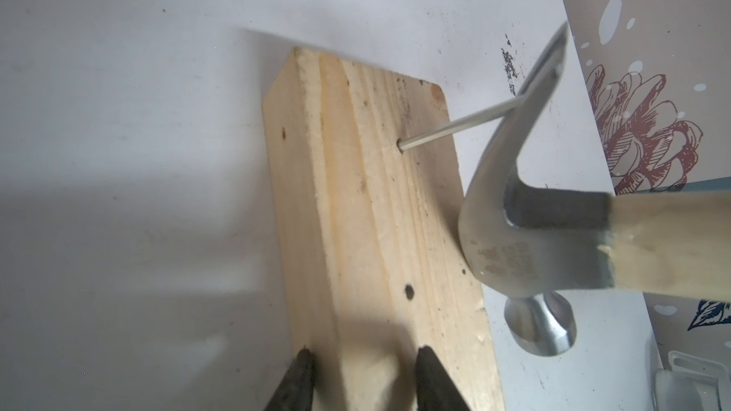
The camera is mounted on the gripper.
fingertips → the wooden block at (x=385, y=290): 0.024 metres.
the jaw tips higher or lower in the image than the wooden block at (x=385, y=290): Lower.
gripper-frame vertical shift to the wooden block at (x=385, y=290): 0.021 metres up.
